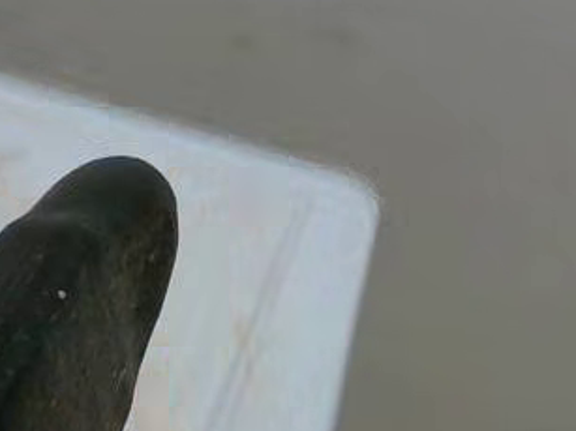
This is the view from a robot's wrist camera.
### Can you tell if the spot at pixel column 130, row 137 is closer to the camera than the spot at pixel column 126, row 216?
no

### In this picture, how far from the camera is the spot at pixel column 66, row 400 in cm?
about 7.2 cm

### What's the distance to the spot at pixel column 257, row 218 from the camera position in cm?
about 31.8 cm

### What depth does the camera see the spot at pixel column 323, row 353 at in cm?
about 26.8 cm

### Which one's further back, the spot at pixel column 550, row 40 or the spot at pixel column 100, row 180?
the spot at pixel column 550, row 40

### Estimate the distance that separates the spot at pixel column 323, row 353 and the spot at pixel column 130, row 137. In cm, please.
about 13.5 cm

### Measure the straight-line distance from the spot at pixel column 66, row 400 to the spot at pixel column 100, row 180. In cm, please.
about 3.1 cm

